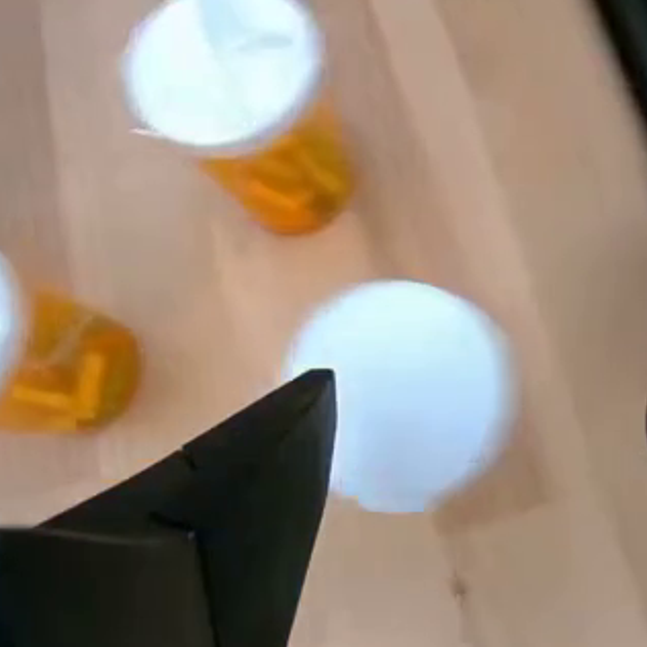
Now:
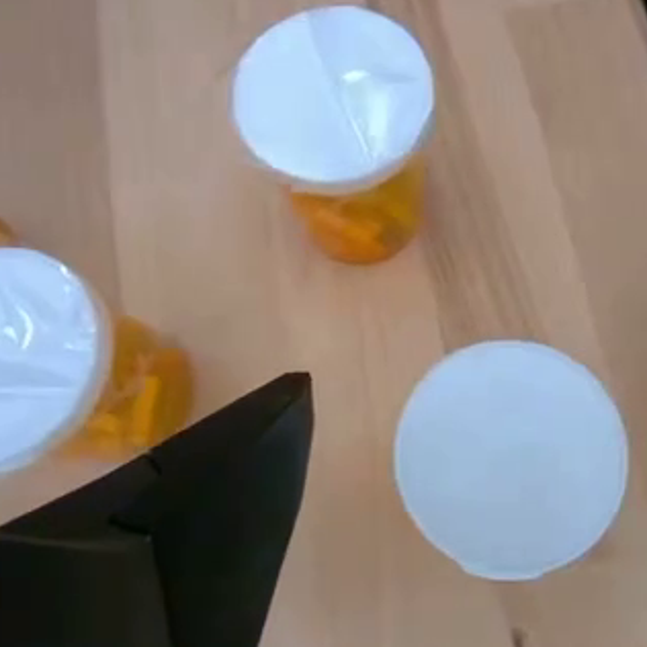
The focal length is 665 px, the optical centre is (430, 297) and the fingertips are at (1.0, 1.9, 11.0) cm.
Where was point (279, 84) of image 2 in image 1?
[169, 57]
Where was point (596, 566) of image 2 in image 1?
[532, 510]
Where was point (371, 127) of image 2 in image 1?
[255, 90]
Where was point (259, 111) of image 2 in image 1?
[155, 84]
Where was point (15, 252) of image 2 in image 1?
out of view
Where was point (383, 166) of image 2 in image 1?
[269, 124]
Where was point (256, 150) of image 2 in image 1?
[151, 120]
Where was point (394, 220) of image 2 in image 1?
[323, 187]
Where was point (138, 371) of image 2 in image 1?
[62, 343]
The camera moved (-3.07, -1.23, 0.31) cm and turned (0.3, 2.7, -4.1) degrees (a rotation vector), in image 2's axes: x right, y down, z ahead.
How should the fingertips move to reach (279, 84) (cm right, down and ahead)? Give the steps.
Same point in image 1: (169, 57)
Lens distortion: small
Corrected for the turn = (169, 57) rotated by (-0.3, -2.7, 4.1) degrees = (151, 37)
Disparity in x = 151 - 279 = -128 px
Pixels from centre = 151 - 430 = -279 px
Depth = (focal length * move right - pixels from centre * move ahead) / disparity = (665 * (-3.07) - (-279) * 0.31) / (-128) = (-2041.55 - (-86.49)) / (-128) = -1955.06 / (-128) = 15.3 cm
Right of the camera = (x - centre x) * depth / focal length = (279 - 430) * 15.3 / 665 = -3.5 cm
Down from the camera = (y - centre y) * depth / focal length = (84 - 297) * 15.3 / 665 = -4.9 cm
From the fingertips = (right, down, depth) - fingertips = (-3.5, -4.9, 15.3) - (1.0, 1.9, 11.0) = (-4.5, -6.8, 4.3) cm
Between the fingers? no
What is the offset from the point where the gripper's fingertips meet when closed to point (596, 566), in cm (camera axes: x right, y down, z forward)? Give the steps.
Same point in image 1: (532, 510)
Lens distortion: small
Corrected for the turn = (532, 510) rotated by (-0.3, -2.7, 4.1) degrees = (485, 518)
Disparity in x = 485 - 596 = -111 px
Pixels from centre = 485 - 430 = 55 px
Depth = (focal length * move right - pixels from centre * move ahead) / disparity = (665 * (-3.07) - 55 * 0.31) / (-111) = (-2041.55 - 17.05) / (-111) = -2058.6 / (-111) = 18.5 cm
Right of the camera = (x - centre x) * depth / focal length = (596 - 430) * 18.5 / 665 = 4.6 cm
Down from the camera = (y - centre y) * depth / focal length = (566 - 297) * 18.5 / 665 = 7.5 cm
From the fingertips = (right, down, depth) - fingertips = (4.6, 7.5, 18.5) - (1.0, 1.9, 11.0) = (3.6, 5.6, 7.5) cm
Between the fingers? no
